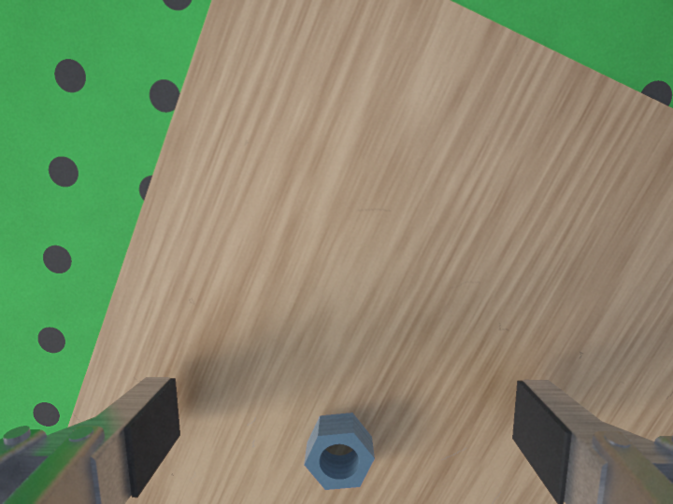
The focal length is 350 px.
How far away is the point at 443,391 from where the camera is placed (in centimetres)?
11.5

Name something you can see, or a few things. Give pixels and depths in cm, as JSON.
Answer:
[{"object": "nut", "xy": [336, 465], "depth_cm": 11.5}]

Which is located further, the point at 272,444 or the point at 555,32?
the point at 272,444

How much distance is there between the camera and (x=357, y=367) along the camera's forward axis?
4.47 inches

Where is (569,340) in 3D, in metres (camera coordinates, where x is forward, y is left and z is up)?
(0.111, -0.075, -0.028)

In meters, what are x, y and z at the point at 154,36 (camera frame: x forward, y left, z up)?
(0.098, 0.051, 0.061)

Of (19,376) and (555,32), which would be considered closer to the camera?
(555,32)

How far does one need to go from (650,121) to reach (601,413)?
0.09 m

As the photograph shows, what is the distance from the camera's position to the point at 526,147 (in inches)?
3.99

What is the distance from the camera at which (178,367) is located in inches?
4.51

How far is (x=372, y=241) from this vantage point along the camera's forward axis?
10.7 centimetres

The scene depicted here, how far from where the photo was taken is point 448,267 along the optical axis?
0.11 metres

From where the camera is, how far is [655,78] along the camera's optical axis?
98 millimetres

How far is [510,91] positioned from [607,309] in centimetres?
7.4

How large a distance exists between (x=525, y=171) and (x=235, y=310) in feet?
0.32

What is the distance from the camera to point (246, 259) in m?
0.11

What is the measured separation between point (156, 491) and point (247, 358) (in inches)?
2.41
